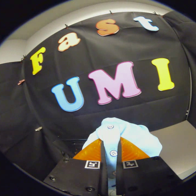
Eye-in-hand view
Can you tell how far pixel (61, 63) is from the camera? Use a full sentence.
Pixel (61, 63) has a depth from the camera of 28.1 inches.
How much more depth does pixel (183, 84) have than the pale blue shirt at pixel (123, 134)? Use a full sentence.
Relative to the pale blue shirt at pixel (123, 134), pixel (183, 84) is further back by 13.6 inches.
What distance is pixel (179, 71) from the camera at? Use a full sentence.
Along the camera's viewing axis, pixel (179, 71) is 18.3 inches out.
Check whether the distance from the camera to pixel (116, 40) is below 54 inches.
Yes
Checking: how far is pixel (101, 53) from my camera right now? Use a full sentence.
From where the picture was taken, pixel (101, 53) is about 24.3 inches away.
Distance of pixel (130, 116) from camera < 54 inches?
Yes
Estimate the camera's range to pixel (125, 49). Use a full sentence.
The distance from the camera to pixel (125, 49) comes out to 22.1 inches.
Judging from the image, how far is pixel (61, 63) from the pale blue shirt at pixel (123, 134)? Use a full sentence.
Taking depth into account, pixel (61, 63) and the pale blue shirt at pixel (123, 134) are 32.1 inches apart.
